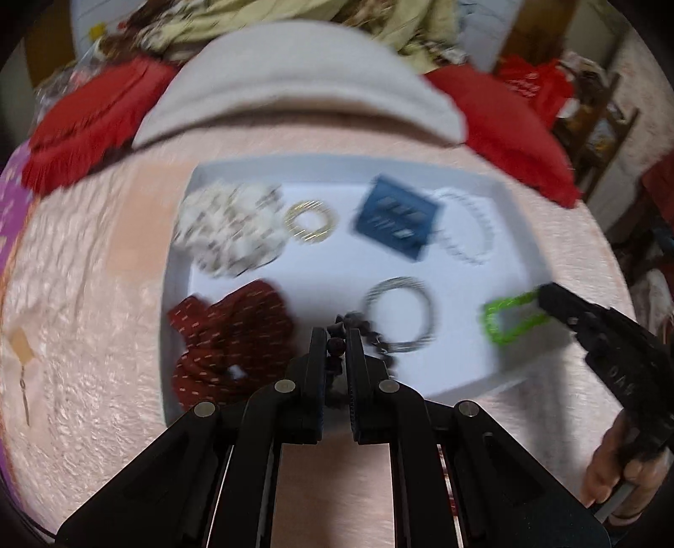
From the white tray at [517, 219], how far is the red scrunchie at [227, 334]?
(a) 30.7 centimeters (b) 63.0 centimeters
a
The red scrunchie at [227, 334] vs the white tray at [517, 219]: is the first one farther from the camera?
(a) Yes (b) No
b
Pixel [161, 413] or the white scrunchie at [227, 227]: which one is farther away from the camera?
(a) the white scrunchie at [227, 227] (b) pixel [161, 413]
a
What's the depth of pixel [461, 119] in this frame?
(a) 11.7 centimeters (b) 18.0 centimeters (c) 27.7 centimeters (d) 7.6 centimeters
c
